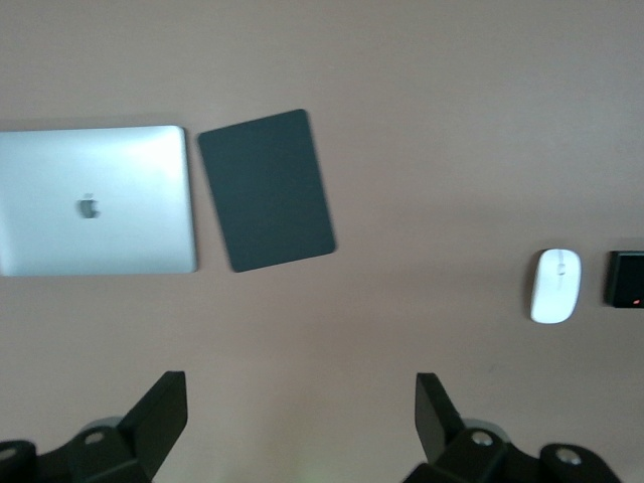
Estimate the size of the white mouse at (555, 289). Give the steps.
True size ≈ 11.2 cm
Edges: (551, 323), (562, 248)
Apparent size = √((562 - 551)² + (323 - 248)²) = 76 px
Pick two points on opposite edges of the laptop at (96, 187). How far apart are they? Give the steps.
True size ≈ 21.1 cm
Edges: (95, 129), (98, 274)
Apparent size = √((98 - 95)² + (274 - 129)²) = 145 px
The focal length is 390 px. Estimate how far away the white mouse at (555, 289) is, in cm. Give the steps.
Distance from the camera = focal length · true size / apparent size = 390 · 11.2 / 76 = 57.5 cm
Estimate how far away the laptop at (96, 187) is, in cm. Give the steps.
Distance from the camera = focal length · true size / apparent size = 390 · 21.1 / 145 = 56.8 cm
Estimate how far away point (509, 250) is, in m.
0.570
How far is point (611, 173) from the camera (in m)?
0.545
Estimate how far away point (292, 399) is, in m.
0.625
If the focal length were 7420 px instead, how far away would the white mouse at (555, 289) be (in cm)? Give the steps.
Distance from the camera = focal length · true size / apparent size = 7420 · 11.2 / 76 = 1093.5 cm
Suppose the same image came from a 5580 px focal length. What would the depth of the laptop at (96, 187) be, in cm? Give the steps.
Distance from the camera = focal length · true size / apparent size = 5580 · 21.1 / 145 = 812.0 cm
